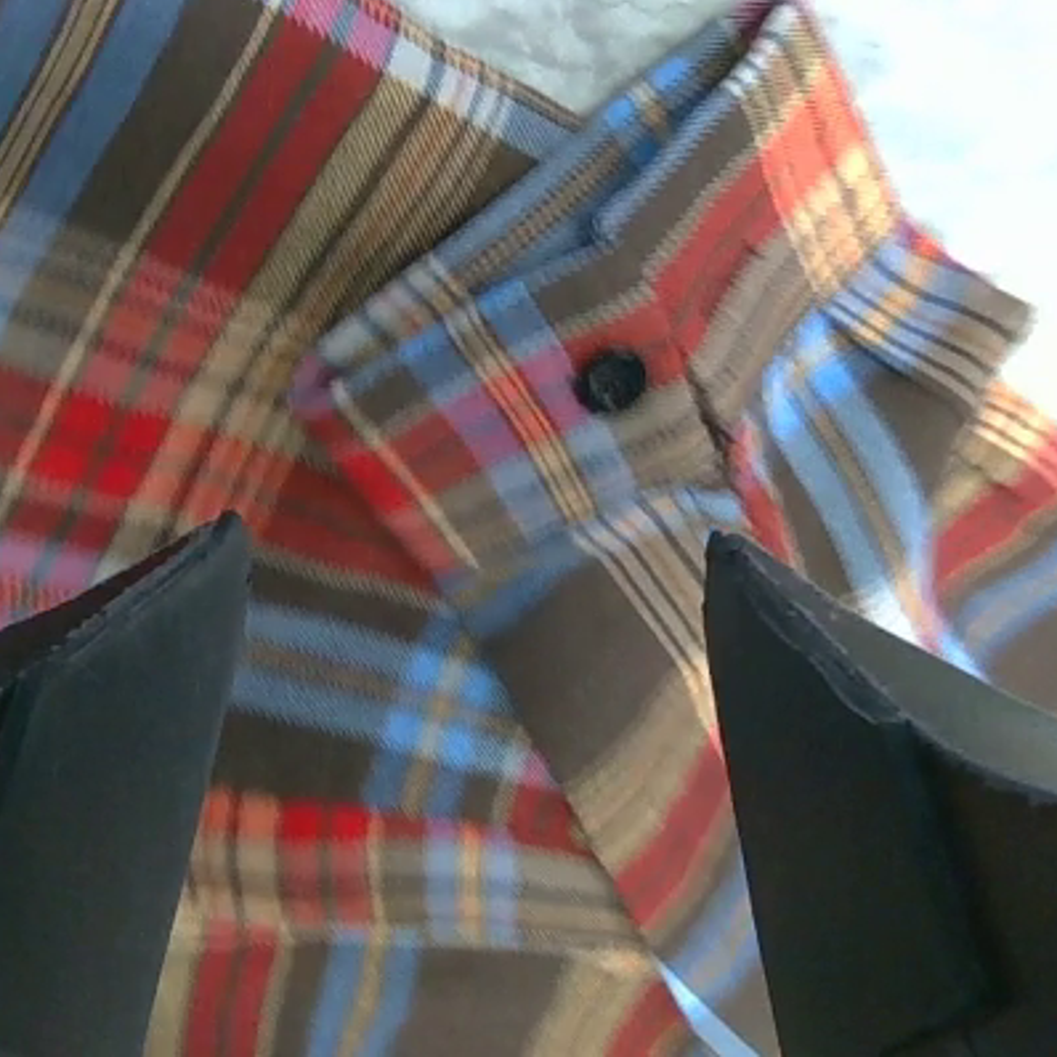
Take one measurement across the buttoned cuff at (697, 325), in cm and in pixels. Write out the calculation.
True size ≈ 11.8 cm
Endpoints: (401, 541), (887, 188)
Size in pixels = √((887 − 401)² + (541 − 188)²) = 601 px
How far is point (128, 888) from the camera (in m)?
0.106
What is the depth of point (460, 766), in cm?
21.4
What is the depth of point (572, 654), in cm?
21.1
